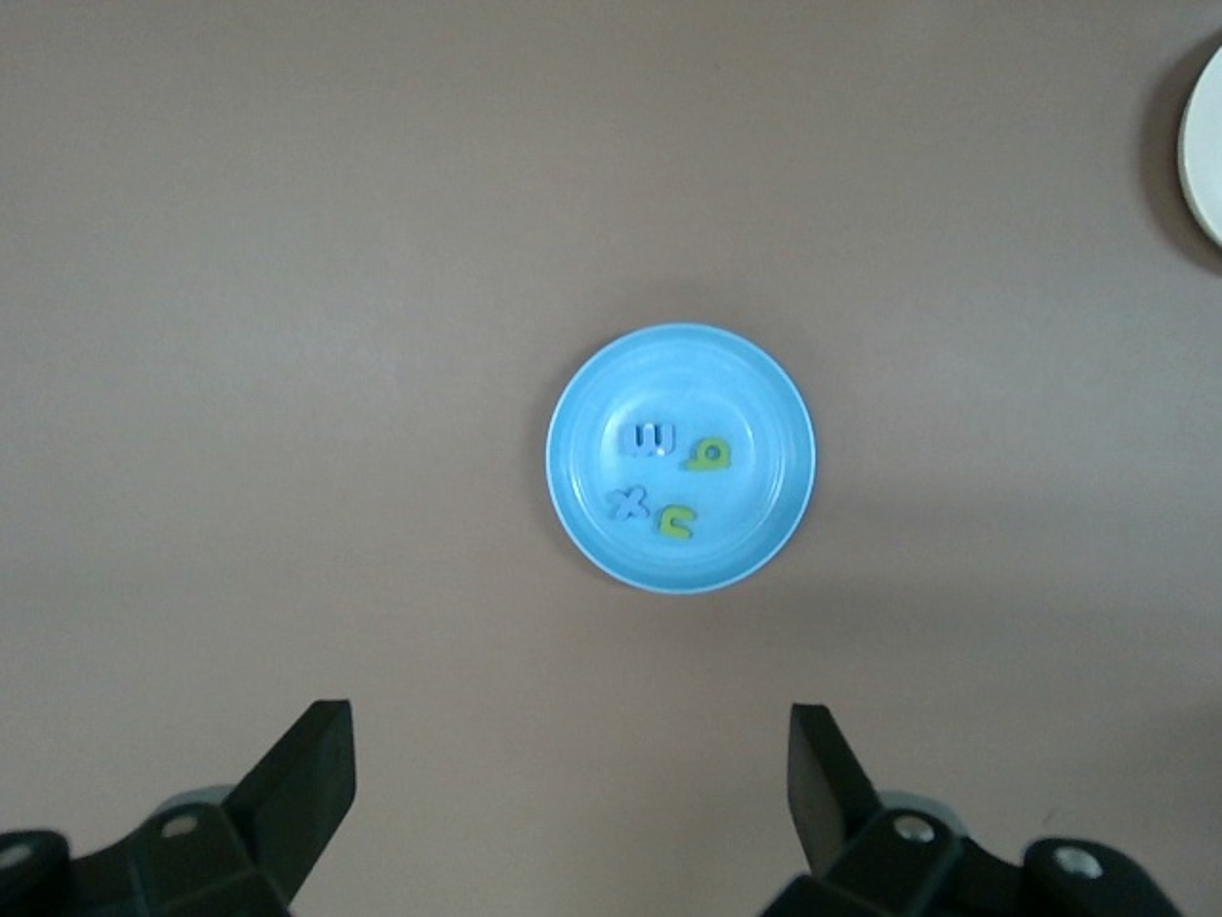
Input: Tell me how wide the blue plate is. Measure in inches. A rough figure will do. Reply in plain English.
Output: I'd say 8 in.
